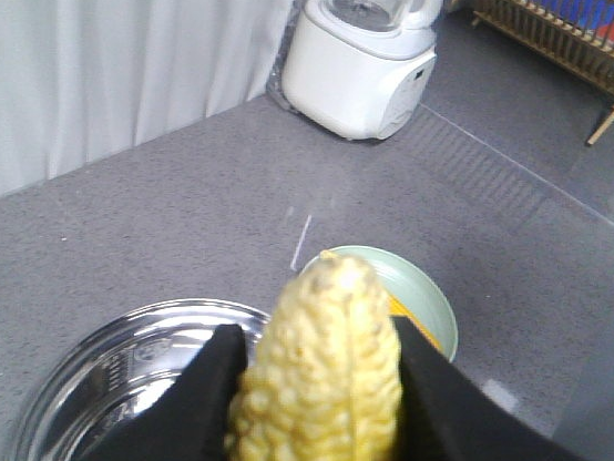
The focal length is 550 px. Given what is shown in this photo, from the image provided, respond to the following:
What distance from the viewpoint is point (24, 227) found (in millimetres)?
606

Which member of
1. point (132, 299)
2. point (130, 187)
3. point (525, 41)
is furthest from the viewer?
point (525, 41)

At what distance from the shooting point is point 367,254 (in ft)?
2.244

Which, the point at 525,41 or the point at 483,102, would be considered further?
the point at 525,41

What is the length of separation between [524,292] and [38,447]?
2.016ft

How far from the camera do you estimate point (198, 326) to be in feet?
1.462

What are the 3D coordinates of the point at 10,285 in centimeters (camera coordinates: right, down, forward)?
(-29.5, 5.4, 55.5)

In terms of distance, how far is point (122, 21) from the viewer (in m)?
0.626

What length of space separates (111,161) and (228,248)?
20.0 centimetres

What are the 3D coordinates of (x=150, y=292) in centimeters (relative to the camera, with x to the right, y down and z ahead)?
(-16.8, 6.6, 59.4)

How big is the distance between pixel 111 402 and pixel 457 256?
1.643 ft

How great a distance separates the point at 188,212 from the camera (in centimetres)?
68.8

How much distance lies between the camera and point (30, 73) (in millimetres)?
579

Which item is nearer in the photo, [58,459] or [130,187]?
[58,459]

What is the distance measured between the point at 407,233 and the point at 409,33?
1.005 ft

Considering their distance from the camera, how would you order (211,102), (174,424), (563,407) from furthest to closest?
(211,102)
(563,407)
(174,424)

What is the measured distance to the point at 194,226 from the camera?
2.211 feet

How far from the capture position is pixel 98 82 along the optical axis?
654 mm

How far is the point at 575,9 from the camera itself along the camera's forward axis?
41.77 inches

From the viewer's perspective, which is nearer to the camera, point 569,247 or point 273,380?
point 273,380

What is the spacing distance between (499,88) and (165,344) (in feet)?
3.187

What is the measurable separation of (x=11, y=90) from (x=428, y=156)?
61.2 centimetres

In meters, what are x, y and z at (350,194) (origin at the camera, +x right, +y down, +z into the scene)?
(0.064, -0.053, 0.796)
